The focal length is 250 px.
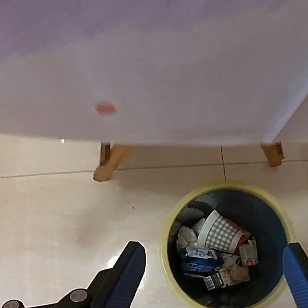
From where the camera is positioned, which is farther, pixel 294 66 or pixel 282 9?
pixel 294 66

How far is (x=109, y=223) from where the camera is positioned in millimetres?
663

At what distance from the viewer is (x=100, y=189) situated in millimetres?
702

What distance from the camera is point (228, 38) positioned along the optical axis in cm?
9.9

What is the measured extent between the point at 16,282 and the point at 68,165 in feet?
1.302

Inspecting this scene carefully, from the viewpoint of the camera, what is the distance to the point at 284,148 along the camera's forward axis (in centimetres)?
71.1

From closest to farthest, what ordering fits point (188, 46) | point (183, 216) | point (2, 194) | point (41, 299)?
1. point (188, 46)
2. point (183, 216)
3. point (41, 299)
4. point (2, 194)

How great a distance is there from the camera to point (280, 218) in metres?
0.399

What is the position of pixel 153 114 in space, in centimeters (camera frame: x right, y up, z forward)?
(-0.1, 2.5, 15.7)

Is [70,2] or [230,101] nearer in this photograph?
[70,2]

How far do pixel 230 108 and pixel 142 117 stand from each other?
5.5cm

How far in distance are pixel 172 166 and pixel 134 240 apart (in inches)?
9.17

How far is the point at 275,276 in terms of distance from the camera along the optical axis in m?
0.384

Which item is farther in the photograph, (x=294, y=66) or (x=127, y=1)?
(x=294, y=66)

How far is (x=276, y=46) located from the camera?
0.326ft

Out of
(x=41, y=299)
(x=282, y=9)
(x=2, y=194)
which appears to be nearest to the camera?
(x=282, y=9)

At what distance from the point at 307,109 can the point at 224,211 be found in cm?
44.5

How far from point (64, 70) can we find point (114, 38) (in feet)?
0.110

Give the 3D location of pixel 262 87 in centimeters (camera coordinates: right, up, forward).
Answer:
(5.9, 3.9, 12.8)

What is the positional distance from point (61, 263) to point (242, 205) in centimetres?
51.1

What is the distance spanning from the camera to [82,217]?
67.4 centimetres

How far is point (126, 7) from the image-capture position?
86 millimetres

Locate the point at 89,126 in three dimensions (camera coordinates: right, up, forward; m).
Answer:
(-0.046, 0.019, 0.172)
